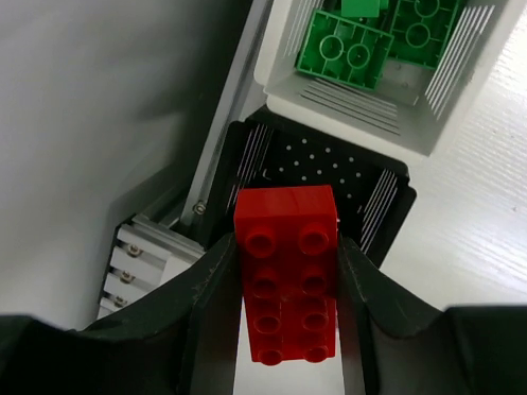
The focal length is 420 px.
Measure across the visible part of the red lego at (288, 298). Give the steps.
Real span: about 6.3 cm
Endpoints: (284, 188), (291, 359)
Span in pixels = sqrt((291 - 284)^2 + (359 - 188)^2) = 171 px
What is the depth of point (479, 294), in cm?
30.8
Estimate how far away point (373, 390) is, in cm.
7.8
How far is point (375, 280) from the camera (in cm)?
10.0
